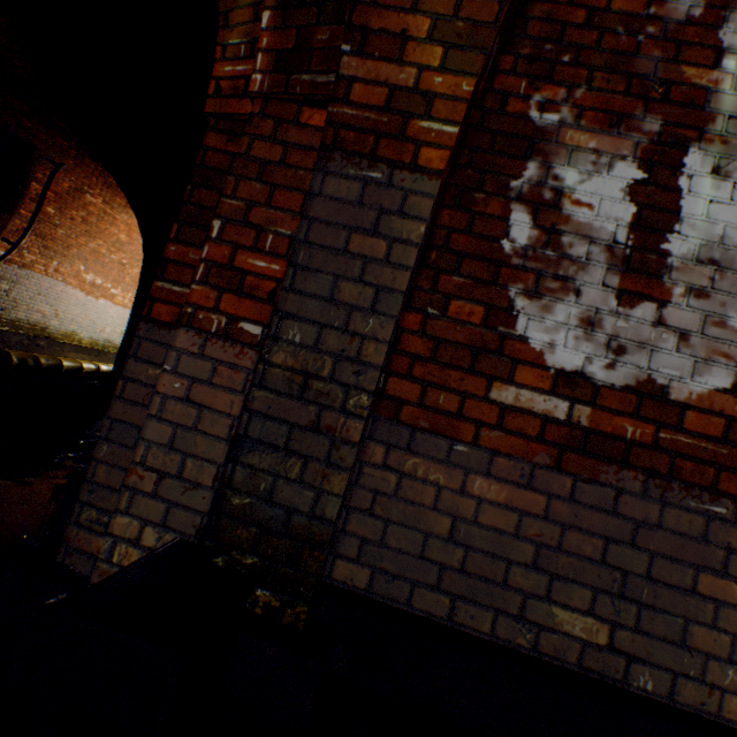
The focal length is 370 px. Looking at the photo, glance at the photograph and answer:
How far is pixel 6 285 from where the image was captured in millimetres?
9078

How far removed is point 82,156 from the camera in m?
7.53

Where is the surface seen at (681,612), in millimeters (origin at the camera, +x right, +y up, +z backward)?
(1104, -860, -1301)

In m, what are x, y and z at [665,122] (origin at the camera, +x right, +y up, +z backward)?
(1.21, 1.00, -1.50)

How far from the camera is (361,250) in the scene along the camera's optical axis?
52.7 inches

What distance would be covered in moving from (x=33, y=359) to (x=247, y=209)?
722 cm

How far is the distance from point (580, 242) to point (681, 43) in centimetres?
96

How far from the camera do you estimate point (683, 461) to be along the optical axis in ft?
4.44

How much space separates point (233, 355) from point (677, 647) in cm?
192

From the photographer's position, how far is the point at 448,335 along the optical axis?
1479 mm

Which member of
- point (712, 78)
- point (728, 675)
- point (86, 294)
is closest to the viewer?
point (728, 675)

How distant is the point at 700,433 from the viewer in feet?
4.46

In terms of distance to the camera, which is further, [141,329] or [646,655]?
[141,329]

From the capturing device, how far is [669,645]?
1.29 metres

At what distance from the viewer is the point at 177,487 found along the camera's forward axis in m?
1.40

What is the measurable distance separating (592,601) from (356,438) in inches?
41.0

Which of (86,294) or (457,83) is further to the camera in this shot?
(86,294)

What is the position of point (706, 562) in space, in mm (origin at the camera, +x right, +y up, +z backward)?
(1203, -691, -1312)

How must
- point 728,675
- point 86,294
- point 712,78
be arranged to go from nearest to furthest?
1. point 728,675
2. point 712,78
3. point 86,294

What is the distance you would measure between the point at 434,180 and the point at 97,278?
44.0 ft

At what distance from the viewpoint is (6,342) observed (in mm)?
9211

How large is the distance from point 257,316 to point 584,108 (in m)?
1.60

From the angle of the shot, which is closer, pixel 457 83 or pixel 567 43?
pixel 457 83
